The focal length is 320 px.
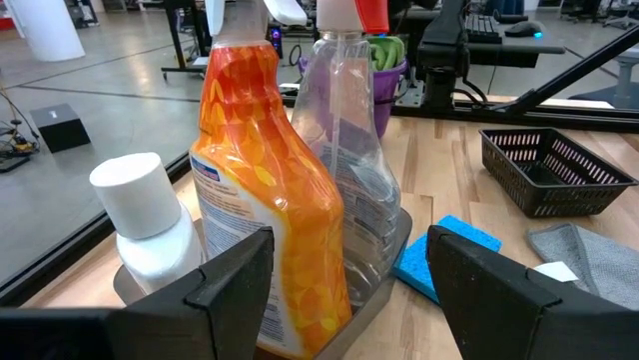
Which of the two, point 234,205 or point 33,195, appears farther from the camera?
point 33,195

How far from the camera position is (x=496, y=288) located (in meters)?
0.07

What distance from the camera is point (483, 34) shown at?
0.97 m

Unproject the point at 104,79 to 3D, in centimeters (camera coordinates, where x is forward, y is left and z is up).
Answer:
(407.9, 277.8, 132.0)

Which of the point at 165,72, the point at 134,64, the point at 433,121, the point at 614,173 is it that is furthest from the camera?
the point at 134,64

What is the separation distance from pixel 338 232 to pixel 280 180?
0.05 m

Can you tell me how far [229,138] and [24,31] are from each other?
243.11 inches

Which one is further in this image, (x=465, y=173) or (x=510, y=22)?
(x=510, y=22)

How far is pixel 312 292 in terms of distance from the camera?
0.664ft

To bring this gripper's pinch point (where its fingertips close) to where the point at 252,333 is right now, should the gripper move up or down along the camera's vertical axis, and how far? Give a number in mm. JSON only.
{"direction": "down", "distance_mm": 20}

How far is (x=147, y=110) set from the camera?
3.13m

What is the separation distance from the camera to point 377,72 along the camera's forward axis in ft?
1.47

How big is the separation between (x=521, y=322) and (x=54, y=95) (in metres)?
4.76

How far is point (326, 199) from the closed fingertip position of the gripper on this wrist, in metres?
0.08

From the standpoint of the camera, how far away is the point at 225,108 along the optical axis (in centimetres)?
18.8

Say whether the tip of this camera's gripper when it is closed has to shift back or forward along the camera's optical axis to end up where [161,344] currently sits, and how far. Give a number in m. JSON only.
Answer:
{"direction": "back", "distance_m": 0.065}

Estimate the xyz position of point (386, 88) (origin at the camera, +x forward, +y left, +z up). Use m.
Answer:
(0.470, -0.094, 0.138)

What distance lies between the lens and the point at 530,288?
0.212 feet

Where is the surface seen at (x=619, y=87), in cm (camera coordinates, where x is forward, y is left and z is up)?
(138.8, -128.8, 41.4)

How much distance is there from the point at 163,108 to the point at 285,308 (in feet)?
11.30

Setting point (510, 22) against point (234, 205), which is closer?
point (234, 205)

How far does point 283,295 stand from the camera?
20.0 centimetres

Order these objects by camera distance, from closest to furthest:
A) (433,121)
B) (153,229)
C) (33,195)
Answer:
(153,229) → (433,121) → (33,195)

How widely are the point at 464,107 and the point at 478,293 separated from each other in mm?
643

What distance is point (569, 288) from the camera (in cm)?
6.5

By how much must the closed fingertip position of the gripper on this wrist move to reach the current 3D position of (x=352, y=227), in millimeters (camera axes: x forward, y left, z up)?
(129, -12, -13)

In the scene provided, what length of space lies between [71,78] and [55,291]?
5.08m
